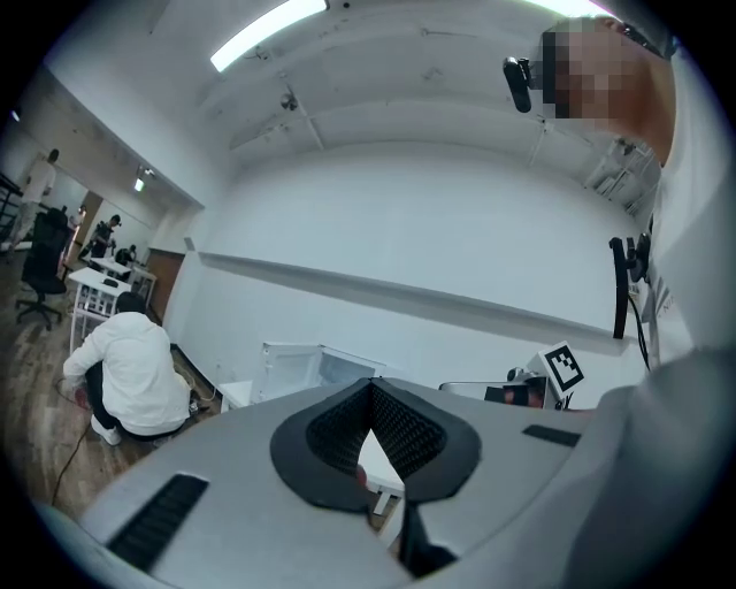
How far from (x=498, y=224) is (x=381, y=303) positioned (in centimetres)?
108.0

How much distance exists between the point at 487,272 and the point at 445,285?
30.9cm

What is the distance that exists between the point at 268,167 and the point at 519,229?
322.3cm

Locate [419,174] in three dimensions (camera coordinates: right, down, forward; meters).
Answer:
(0.449, -1.082, 1.373)

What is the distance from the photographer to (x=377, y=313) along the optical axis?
1235mm

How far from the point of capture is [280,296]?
58.05 inches

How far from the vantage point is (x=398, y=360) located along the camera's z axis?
1105 mm

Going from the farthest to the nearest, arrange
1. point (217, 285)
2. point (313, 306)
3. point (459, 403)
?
point (217, 285), point (313, 306), point (459, 403)

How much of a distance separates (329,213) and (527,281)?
1.640 meters

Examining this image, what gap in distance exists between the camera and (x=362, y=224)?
1318 millimetres

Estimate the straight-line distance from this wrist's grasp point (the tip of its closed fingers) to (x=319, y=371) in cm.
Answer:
96.3

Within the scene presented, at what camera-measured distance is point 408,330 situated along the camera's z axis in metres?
1.151

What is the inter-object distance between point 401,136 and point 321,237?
4.924 feet

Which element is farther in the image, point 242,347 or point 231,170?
point 231,170

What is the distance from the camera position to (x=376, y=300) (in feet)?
4.162

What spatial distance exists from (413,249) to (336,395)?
3.889 ft

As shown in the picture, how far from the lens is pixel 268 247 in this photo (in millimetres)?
1496

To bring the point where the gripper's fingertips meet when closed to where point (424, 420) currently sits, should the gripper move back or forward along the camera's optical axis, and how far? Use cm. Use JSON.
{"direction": "back", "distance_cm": 4.9}

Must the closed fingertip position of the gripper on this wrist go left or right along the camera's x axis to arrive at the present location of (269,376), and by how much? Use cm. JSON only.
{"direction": "left", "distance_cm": 36.7}

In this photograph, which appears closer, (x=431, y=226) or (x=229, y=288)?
(x=431, y=226)

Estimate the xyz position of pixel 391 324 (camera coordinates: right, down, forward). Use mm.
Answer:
(151, 225, 1188)

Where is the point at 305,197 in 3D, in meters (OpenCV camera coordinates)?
(-0.665, -0.986, 1.598)

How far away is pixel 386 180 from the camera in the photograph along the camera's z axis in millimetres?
1426

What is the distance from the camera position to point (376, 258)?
1204mm

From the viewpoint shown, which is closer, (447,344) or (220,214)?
(447,344)

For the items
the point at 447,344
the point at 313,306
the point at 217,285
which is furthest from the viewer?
the point at 217,285

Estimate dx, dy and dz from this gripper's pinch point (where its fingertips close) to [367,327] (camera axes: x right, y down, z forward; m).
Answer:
(-0.026, 0.193, 1.109)
